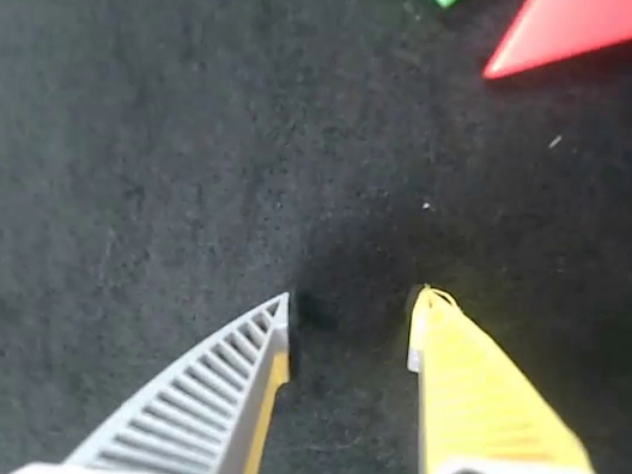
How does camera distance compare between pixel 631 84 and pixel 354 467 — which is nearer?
pixel 631 84

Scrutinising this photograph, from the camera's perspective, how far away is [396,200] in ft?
0.428

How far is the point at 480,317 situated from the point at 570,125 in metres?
0.050

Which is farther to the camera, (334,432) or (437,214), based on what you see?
(334,432)

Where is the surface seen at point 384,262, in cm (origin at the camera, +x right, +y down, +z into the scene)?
(1.7, 0.6, 13.5)

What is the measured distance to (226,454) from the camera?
3.37 inches

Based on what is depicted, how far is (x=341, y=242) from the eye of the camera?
0.136 meters

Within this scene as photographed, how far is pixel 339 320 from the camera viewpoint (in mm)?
142

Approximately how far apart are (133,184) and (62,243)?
2.7cm

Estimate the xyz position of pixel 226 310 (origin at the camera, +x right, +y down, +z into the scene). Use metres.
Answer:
(-0.024, 0.020, 0.146)

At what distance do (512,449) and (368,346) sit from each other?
0.197 ft

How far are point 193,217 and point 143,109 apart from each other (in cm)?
2.9

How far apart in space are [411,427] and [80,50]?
0.127 meters

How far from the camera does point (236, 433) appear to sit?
90 mm

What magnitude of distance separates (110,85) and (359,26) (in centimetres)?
6.1

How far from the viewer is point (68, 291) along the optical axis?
152 millimetres

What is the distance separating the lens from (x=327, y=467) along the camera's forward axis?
0.155m

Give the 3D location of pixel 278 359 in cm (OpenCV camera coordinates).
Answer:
(-0.8, 2.6, 11.6)

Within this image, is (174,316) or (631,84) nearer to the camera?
(631,84)

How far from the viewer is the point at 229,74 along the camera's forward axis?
5.01 inches

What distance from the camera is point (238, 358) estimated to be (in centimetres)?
10.5
